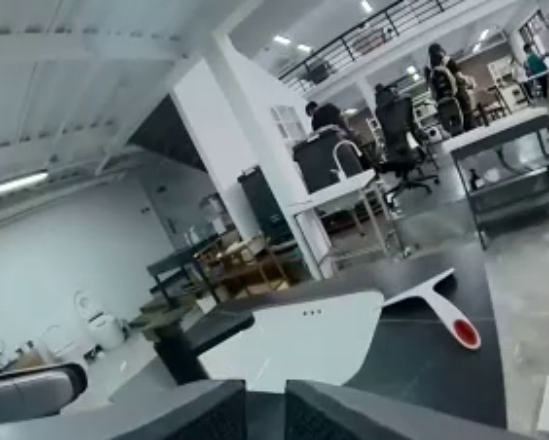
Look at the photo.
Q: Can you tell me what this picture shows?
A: It is a tilted view of a large, bright workshop-like room with a dark table holding white items in front, and people, desks and an office chair further back.
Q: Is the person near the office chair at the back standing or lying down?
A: Standing
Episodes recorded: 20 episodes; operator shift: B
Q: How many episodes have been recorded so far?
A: 20 episodes
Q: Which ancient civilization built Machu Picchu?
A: Machu Picchu was built by the Inca in the 15th century.
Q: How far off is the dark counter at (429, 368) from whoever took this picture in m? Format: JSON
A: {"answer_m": 0.32}
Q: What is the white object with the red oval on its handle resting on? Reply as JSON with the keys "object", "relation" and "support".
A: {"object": "white object with a red oval on its handle", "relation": "on", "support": "dark tabletop"}
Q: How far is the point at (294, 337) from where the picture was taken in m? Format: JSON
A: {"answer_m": 0.58}
